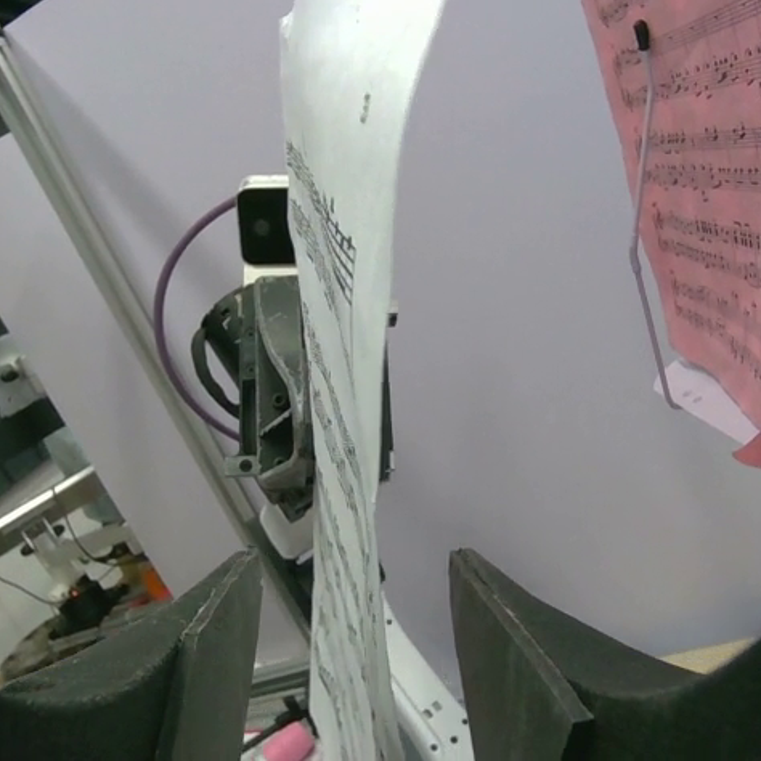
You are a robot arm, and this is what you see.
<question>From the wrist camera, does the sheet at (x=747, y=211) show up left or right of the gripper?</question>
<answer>right</answer>
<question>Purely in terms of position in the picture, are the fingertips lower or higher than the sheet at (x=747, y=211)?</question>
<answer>lower</answer>
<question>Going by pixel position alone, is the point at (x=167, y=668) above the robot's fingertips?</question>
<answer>no</answer>
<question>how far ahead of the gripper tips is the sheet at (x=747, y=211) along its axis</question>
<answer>~0.171 m</answer>
